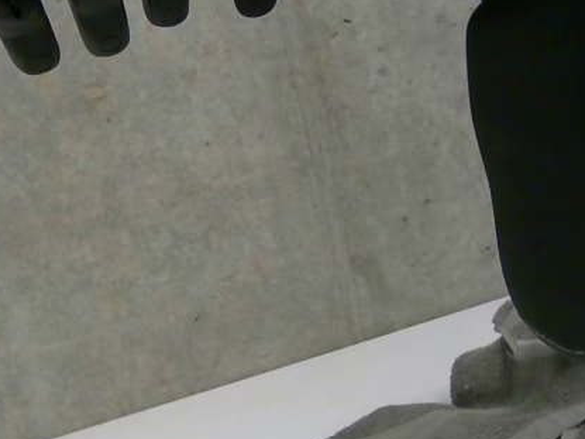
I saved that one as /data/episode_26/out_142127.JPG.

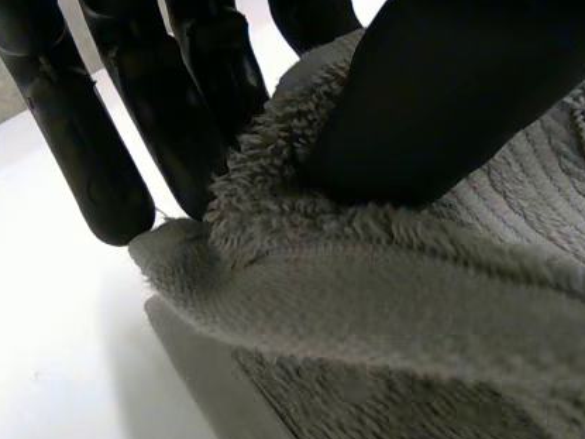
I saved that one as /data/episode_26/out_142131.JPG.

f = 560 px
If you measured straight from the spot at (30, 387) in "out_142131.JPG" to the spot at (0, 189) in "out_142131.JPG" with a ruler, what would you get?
They're about 23.9 centimeters apart.
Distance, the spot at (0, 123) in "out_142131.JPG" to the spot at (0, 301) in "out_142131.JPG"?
Close to 37.5 centimeters.
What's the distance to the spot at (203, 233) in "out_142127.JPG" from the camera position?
Roughly 71.6 centimeters.
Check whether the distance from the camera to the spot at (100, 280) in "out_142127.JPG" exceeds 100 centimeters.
No
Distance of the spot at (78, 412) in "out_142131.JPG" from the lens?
It's 19.2 centimeters away.
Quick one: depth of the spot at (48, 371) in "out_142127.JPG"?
It's about 70.1 centimeters away.
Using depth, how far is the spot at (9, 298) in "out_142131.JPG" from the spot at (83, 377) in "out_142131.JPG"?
My estimate is 9.3 centimeters.
